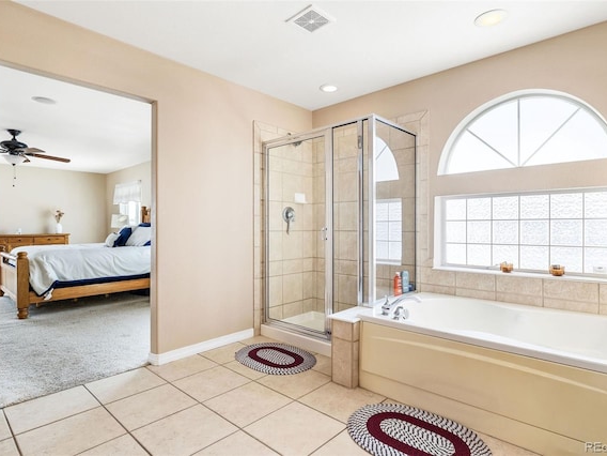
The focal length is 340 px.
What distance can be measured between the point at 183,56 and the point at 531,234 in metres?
3.23

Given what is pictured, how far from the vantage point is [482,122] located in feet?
9.71

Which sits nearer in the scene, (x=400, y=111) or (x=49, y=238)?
(x=400, y=111)

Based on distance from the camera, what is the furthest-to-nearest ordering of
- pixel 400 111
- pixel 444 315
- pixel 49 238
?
pixel 49 238 > pixel 400 111 > pixel 444 315

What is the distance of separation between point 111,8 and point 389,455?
10.1 ft

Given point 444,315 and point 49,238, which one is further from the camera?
point 49,238

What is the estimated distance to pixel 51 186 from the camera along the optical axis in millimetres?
8007

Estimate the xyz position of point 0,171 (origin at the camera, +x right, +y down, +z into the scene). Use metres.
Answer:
(-6.35, -1.18, 7.30)

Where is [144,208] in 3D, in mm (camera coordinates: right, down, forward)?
(-3222, -402, 7003)

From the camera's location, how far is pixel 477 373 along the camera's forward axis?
1.88 meters

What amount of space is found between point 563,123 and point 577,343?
1.62 meters

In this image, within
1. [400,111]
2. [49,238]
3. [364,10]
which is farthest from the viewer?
[49,238]

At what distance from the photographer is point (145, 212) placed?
6.94 metres

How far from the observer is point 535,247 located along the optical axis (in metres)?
2.71

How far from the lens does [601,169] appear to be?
231 cm

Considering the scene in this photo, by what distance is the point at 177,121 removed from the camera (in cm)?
297

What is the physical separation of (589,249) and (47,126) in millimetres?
6247

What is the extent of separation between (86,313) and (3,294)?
198cm

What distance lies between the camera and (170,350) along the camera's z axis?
292 cm

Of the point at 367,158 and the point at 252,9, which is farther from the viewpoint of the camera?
the point at 367,158

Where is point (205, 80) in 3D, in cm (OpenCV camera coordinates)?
(-90, -136, 317)

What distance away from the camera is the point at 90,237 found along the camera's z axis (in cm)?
862

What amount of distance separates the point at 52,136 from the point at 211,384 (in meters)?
4.84
